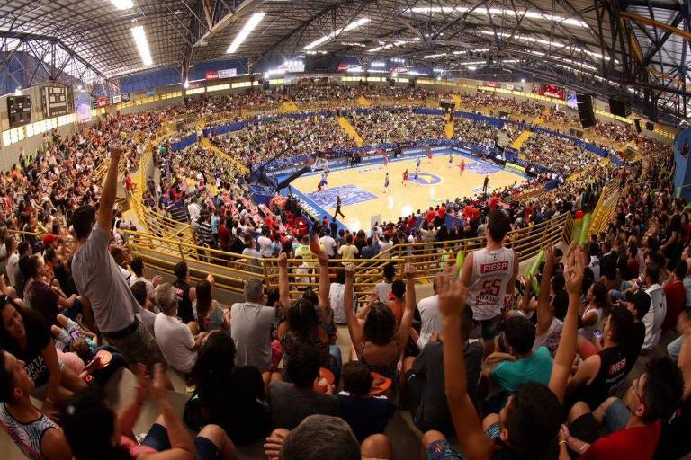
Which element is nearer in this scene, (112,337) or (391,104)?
(112,337)

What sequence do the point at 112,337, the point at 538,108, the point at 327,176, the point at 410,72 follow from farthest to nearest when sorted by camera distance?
1. the point at 410,72
2. the point at 538,108
3. the point at 327,176
4. the point at 112,337

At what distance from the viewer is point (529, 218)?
1474 centimetres

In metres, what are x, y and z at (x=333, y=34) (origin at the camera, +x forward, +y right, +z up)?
(38.47, -1.12, 18.01)

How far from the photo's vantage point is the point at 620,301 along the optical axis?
561 cm

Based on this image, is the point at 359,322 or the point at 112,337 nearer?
the point at 112,337

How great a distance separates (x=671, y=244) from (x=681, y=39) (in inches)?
449

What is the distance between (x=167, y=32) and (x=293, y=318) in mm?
34017

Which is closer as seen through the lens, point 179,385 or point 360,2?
point 179,385

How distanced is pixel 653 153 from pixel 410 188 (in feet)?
61.7

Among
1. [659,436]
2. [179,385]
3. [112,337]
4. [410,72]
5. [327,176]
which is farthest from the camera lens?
[410,72]

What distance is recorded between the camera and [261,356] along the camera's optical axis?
4.26 m

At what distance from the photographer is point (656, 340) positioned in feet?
16.9

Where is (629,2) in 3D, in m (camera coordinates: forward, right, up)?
(12.92, 8.77, 7.05)

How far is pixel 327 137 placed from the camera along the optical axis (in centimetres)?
4381

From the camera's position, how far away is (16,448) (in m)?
3.56

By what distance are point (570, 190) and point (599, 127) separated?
923 inches

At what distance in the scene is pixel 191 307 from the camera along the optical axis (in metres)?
5.68

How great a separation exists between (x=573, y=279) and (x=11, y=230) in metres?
10.7

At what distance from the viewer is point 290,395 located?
3.06m

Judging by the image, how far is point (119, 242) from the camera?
29.1 feet

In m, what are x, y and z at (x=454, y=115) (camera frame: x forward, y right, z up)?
(52.44, 13.71, 14.39)

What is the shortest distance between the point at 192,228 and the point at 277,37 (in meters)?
33.4
